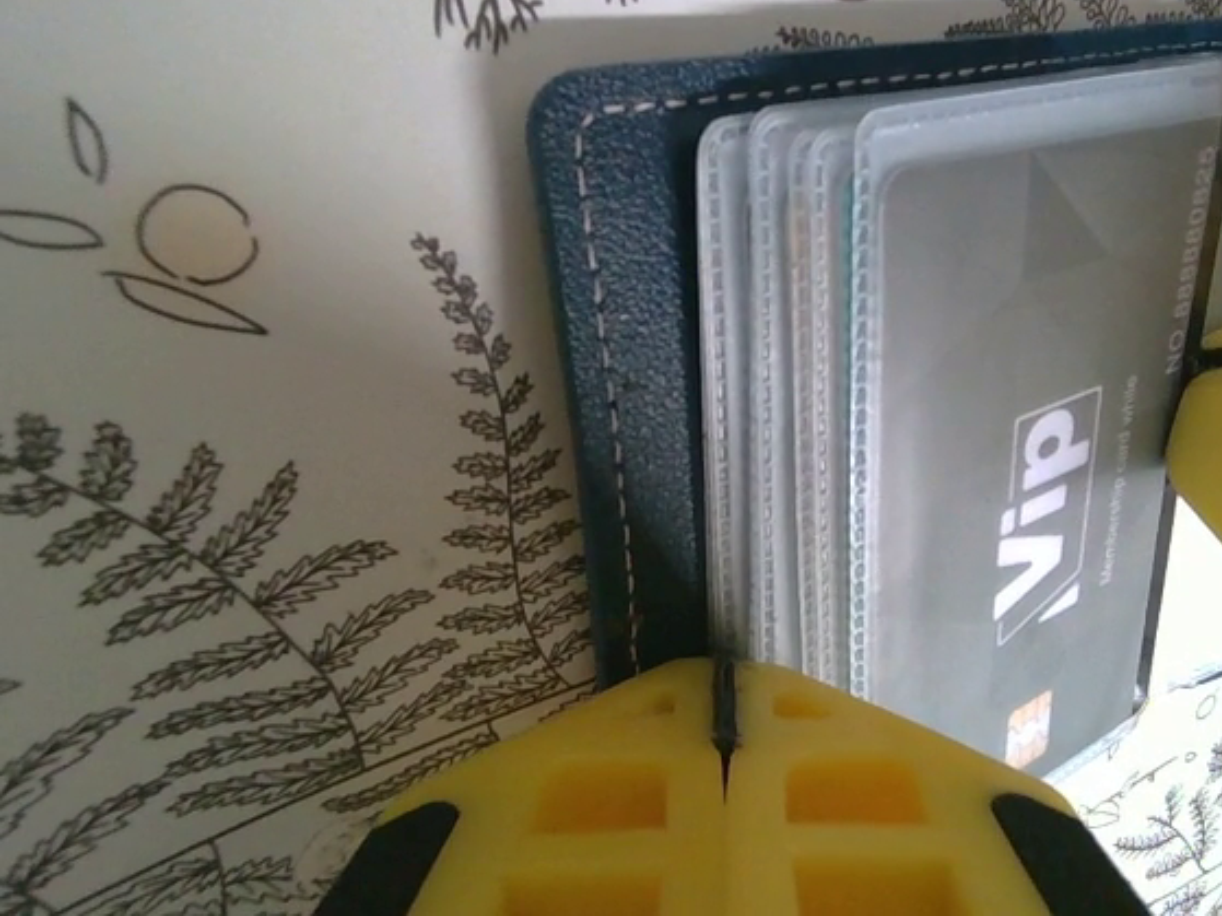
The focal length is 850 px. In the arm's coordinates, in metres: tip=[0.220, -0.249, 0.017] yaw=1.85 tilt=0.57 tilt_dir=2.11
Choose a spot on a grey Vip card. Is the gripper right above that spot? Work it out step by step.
Grey Vip card: pixel (1028, 414)
Spot straight below the gripper: (699, 679)
Error right in the image ≈ 0.033 m
Error up in the image ≈ 0.031 m
Image right, in the arm's axes = (cos(yaw), sin(yaw)) = (cos(1.85), sin(1.85)) = (-0.276, 0.961)
Image up, in the arm's axes = (-sin(yaw), cos(yaw)) = (-0.961, -0.276)
Move = error right × image right + error up × image up = 0.033 × (-0.276, 0.961) + 0.031 × (-0.961, -0.276) = (-0.039, 0.023) m
New position = tip + move = (0.220, -0.249) + (-0.039, 0.023) = (0.181, -0.226) m
Length of the move = √((-0.039)² + 0.023²) = 0.045 m
Lined up (within 0.02 m)? 0.045 ≥ 0.02, so no
